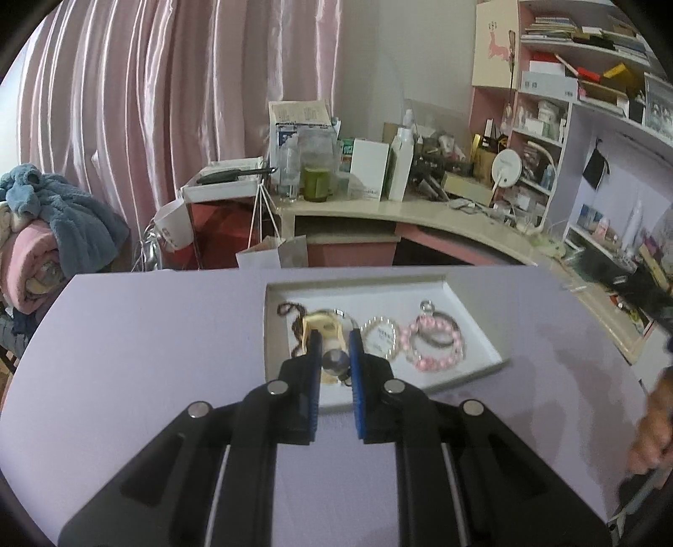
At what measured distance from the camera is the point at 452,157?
0.97m

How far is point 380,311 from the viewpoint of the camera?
1.198ft

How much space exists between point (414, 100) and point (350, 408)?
117.3 cm

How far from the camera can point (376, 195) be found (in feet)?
2.62

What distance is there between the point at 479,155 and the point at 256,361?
1.20 metres

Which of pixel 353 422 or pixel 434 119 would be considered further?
pixel 434 119

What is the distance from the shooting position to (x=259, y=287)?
1.274 feet

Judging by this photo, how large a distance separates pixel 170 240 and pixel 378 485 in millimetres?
649

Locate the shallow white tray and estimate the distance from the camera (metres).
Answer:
(471, 324), 0.348 metres

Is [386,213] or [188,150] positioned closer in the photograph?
[386,213]

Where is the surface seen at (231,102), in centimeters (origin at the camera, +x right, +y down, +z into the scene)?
(-37.2, -61.9, 72.4)

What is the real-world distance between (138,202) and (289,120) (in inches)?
27.50

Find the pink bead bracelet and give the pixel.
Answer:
[438,341]

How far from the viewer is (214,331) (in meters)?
0.31

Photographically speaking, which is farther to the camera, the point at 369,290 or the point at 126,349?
the point at 369,290

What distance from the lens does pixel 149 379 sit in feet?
0.75

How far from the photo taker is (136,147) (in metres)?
0.68

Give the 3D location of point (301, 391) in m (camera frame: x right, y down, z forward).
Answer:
(-0.011, 0.037, 0.076)

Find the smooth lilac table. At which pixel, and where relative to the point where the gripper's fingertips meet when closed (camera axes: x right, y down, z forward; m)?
(139, 337), offset (-0.270, 0.051, 0.144)

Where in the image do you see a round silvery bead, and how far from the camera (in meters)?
(335,361), 0.117 meters

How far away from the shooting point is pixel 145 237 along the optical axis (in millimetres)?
694
